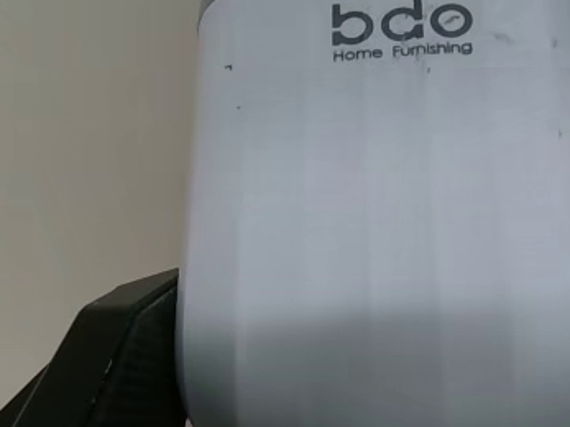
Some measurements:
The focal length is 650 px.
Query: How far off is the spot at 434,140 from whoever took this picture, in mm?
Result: It's 83 mm away.
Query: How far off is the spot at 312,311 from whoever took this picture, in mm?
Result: It's 76 mm away.
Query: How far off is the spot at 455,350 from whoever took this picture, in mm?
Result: It's 72 mm away.
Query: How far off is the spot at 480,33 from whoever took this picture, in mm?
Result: It's 89 mm away.
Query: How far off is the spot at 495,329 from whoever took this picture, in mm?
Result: It's 72 mm away.
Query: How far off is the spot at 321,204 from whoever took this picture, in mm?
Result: It's 82 mm away.
